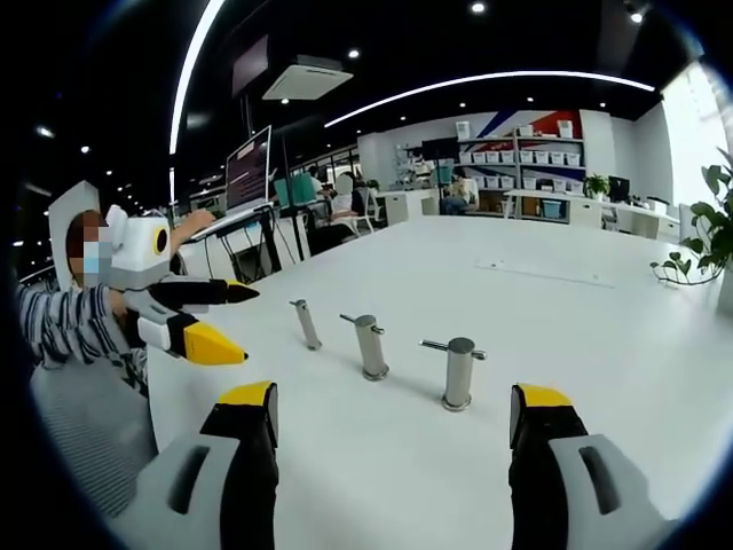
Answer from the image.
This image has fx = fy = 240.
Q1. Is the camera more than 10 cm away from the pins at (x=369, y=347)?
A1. yes

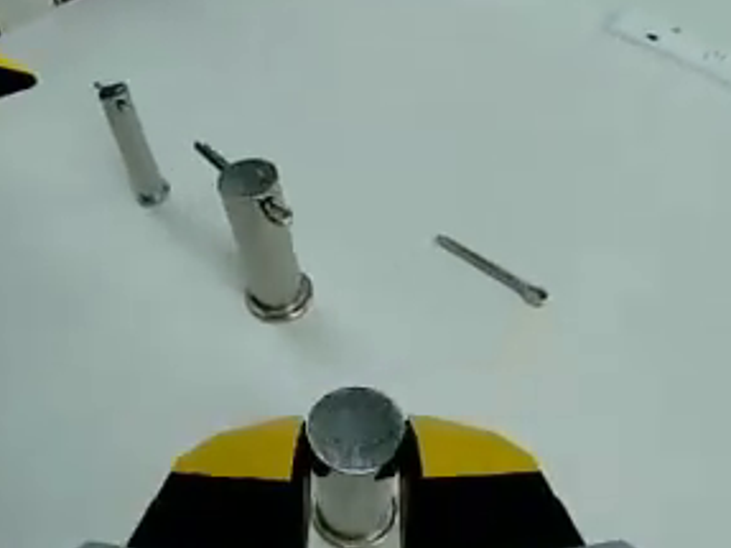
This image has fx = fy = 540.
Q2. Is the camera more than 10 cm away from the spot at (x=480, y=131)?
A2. yes

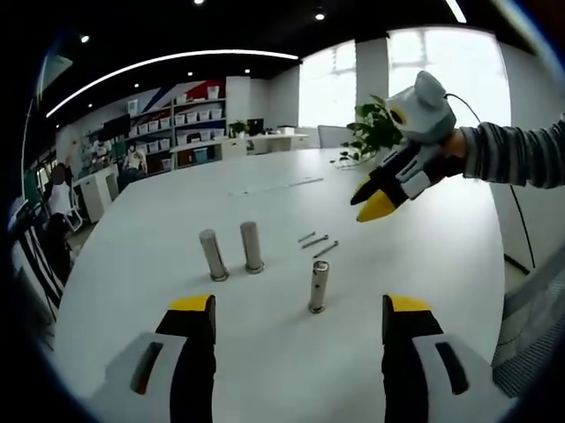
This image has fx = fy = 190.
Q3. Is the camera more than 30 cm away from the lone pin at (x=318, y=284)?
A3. no

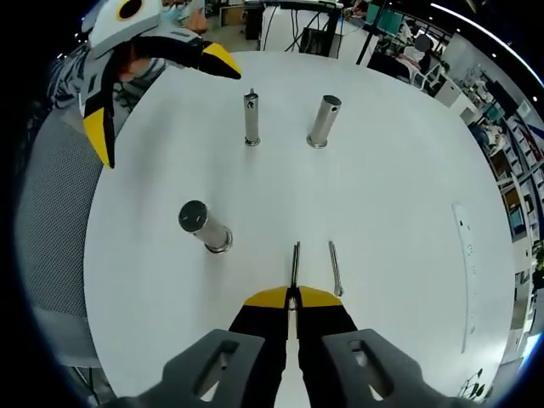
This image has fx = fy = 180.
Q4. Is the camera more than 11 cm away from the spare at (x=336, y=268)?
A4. yes

